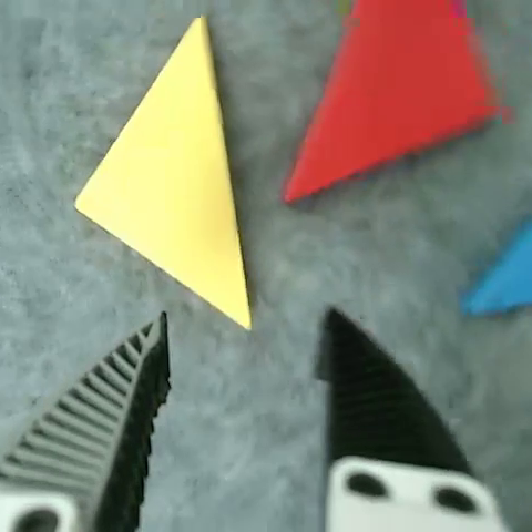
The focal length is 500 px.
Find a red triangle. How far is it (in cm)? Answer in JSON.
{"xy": [396, 93], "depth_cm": 14.2}
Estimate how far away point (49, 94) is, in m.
0.144
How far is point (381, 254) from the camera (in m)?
0.152
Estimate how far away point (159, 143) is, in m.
0.147
